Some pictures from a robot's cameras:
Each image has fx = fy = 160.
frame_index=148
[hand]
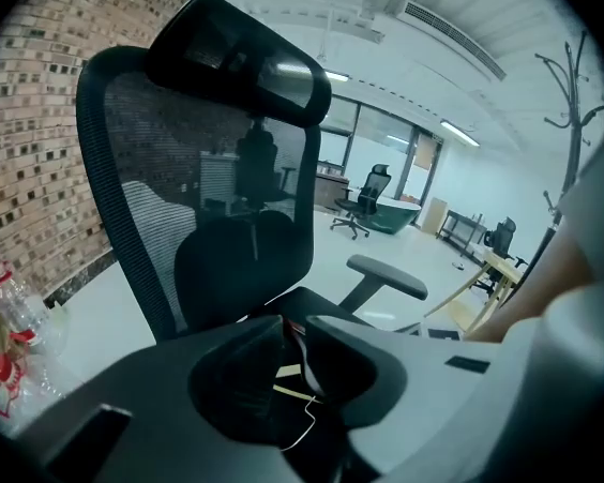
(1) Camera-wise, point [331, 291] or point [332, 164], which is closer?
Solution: Closer: point [331, 291]
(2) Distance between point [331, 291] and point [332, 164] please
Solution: Roughly 4.64 m.
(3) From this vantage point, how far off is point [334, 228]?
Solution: Looks like 3.80 m.
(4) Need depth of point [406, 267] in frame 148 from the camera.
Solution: I'd estimate 2.89 m.
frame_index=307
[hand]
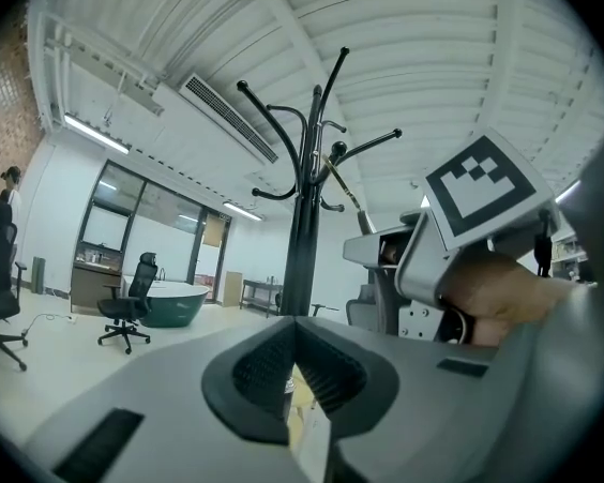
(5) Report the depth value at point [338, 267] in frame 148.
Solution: Roughly 2.47 m.
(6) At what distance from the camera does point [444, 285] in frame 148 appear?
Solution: Somewhere near 2.58 m.
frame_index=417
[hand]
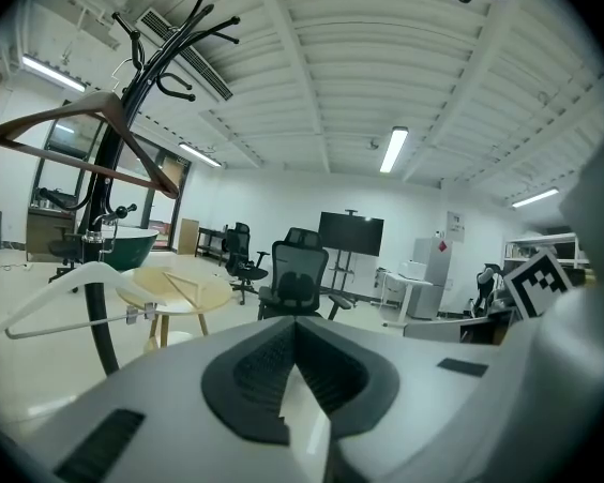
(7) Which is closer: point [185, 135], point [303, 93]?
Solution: Point [303, 93].
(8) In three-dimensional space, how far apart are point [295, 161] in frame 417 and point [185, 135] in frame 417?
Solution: Best guess: 3.78 m.
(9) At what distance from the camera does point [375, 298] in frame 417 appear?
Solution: Point [375, 298] in frame 417 sits about 4.29 m away.
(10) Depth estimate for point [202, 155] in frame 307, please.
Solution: 3.31 m, roughly.
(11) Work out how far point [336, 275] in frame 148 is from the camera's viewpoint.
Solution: The camera is 2.29 m from point [336, 275] in frame 148.
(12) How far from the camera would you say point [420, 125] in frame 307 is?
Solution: 2.01 m, roughly.
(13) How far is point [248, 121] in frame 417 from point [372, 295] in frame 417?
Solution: Approximately 5.64 m.
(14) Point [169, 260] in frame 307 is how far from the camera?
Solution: 4.56 m, roughly.
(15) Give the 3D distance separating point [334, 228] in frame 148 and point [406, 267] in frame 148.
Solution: Roughly 1.77 m.
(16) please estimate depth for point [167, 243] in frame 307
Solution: It's roughly 4.49 m from the lens.
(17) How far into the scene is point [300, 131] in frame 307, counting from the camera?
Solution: Depth: 2.57 m.
